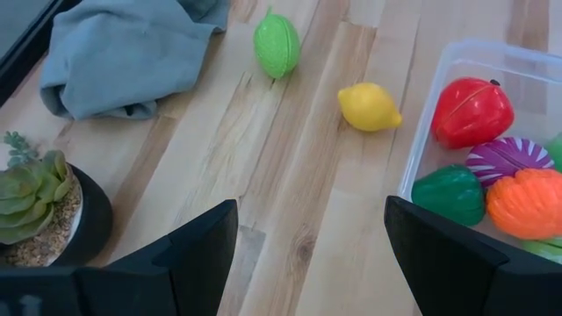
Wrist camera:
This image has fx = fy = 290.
Q: hand lined up w/ the green fruit near x=276, y=35 to within 3 cm? Reply YES or NO.
A: NO
Q: how much do i slide the jaws over and up or down so they're lined up on the yellow lemon near x=370, y=111
Round it.
A: right: 7 cm; up: 1 cm
Q: Given the gripper's current pointing direction, how far ahead of the fingertips is the green fruit near x=276, y=35? Round it.
A: 21 cm
Q: The orange pumpkin toy near x=523, y=197 closer than 9 cm to the fingertips? Reply YES or NO.
A: NO
Q: Where's the grey cloth near x=129, y=44 relative to you, gripper frame, all three ways? Round it.
A: left: 17 cm; up: 7 cm; forward: 22 cm
Q: How far ahead of the fingertips is the yellow lemon near x=370, y=111, measured along the gripper's pointing direction? Round it.
A: 15 cm
